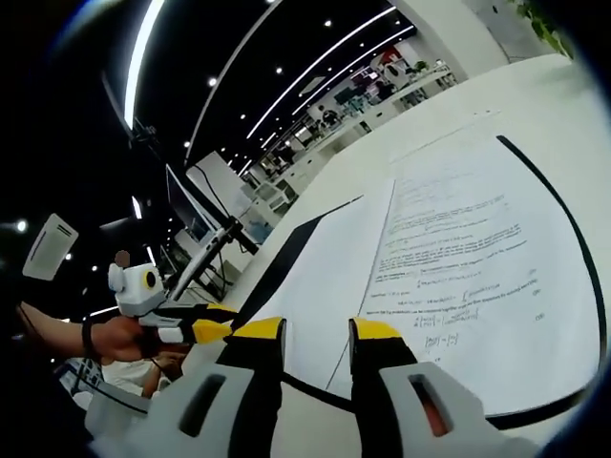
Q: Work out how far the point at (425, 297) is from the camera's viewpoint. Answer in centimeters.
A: Maybe 12.4 cm.
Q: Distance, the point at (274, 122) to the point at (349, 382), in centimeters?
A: They're about 616.0 cm apart.
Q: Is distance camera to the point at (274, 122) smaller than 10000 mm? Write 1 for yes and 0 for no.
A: 1
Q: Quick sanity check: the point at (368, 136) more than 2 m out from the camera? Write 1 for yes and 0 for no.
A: 0
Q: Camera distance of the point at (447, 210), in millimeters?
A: Roughly 166 mm from the viewpoint.
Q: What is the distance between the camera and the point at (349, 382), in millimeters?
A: Estimated at 111 mm.
